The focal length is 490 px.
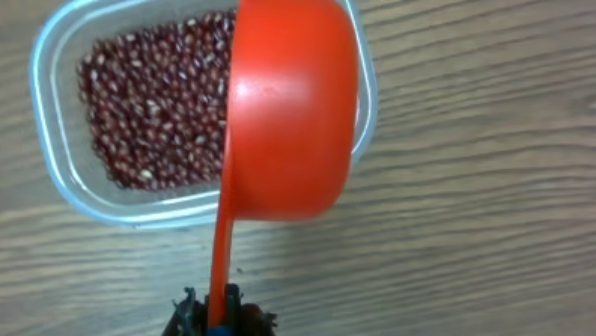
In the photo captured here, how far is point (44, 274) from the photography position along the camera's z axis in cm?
28.8

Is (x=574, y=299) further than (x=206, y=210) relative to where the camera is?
Yes

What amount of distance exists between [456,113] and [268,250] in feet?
0.459

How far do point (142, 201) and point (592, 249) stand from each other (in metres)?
0.263

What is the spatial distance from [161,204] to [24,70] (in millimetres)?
145

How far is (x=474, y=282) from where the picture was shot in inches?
12.15

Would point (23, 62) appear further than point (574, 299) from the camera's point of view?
No

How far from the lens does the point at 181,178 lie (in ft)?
0.880

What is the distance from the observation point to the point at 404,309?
1.002 ft

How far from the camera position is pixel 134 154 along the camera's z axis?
0.259 meters

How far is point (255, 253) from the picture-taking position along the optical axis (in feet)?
0.978

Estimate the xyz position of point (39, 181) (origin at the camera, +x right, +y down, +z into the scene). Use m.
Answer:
(-0.161, 0.009, 0.287)

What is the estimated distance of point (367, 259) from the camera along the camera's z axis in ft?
0.996

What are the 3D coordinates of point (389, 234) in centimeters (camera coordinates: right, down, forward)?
(5.3, 3.9, 30.4)

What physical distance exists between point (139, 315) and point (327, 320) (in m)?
0.115

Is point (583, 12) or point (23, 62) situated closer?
point (23, 62)

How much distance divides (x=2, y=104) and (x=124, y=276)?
0.133 meters

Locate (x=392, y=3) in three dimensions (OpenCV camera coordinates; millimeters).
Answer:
(56, -100, 303)

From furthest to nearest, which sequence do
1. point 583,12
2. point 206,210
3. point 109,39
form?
point 583,12
point 109,39
point 206,210

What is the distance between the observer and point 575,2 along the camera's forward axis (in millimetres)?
311

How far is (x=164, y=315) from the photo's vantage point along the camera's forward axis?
0.295 meters

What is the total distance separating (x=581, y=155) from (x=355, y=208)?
0.448 ft

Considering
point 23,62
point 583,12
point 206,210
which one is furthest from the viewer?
point 583,12
